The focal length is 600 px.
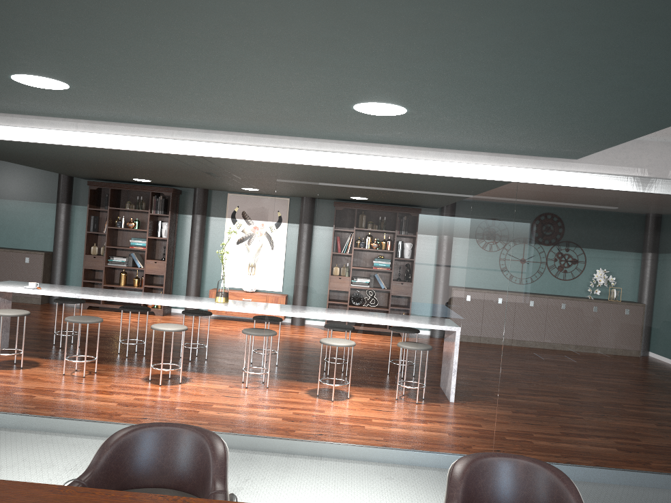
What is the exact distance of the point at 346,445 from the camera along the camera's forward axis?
12.8ft

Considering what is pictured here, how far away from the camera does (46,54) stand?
2324 mm

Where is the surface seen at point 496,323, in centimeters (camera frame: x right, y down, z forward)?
(103, 46, 389)

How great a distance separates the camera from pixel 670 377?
3.87 metres

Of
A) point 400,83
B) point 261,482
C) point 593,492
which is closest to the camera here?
point 400,83

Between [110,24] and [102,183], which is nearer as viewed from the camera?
[110,24]

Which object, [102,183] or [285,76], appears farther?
[102,183]

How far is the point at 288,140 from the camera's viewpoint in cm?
381

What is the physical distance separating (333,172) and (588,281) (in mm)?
1776

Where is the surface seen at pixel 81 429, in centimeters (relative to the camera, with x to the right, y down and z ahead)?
(-166, 117, 395)

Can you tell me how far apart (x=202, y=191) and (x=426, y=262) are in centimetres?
635

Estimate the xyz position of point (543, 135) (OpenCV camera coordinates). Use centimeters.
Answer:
(106, -59, 307)

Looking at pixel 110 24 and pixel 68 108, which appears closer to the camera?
pixel 110 24

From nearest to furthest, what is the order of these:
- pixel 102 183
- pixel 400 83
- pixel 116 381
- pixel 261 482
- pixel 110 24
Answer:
pixel 110 24 < pixel 400 83 < pixel 261 482 < pixel 116 381 < pixel 102 183

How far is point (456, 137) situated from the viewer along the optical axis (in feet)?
10.9

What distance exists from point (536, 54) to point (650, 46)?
0.31 metres

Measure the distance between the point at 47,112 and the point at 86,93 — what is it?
86cm

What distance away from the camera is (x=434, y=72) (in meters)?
2.13

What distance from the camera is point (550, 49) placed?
1793mm

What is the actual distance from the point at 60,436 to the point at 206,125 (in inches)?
86.7

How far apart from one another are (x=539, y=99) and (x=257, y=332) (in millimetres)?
3677

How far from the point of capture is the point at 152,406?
15.4 ft

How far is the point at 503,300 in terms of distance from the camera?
3887mm
